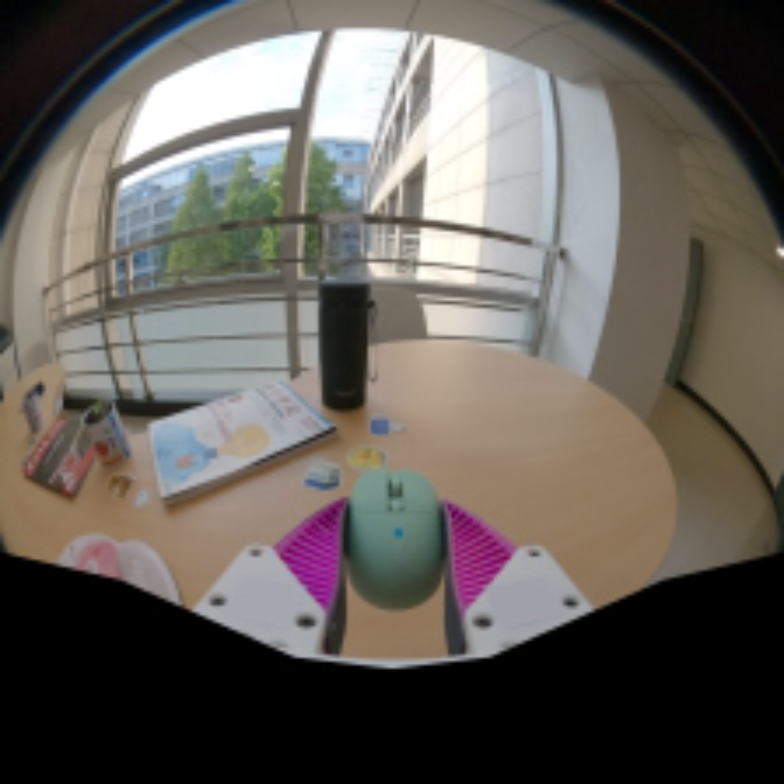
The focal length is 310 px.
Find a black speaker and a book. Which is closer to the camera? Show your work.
Black speaker: at (344, 306), depth ≈ 45.0 cm
Book: at (201, 446), depth ≈ 38.5 cm
Depths: 38.5 < 45.0
Answer: book
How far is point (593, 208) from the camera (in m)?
1.184
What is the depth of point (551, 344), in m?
1.759
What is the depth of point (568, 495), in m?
0.364
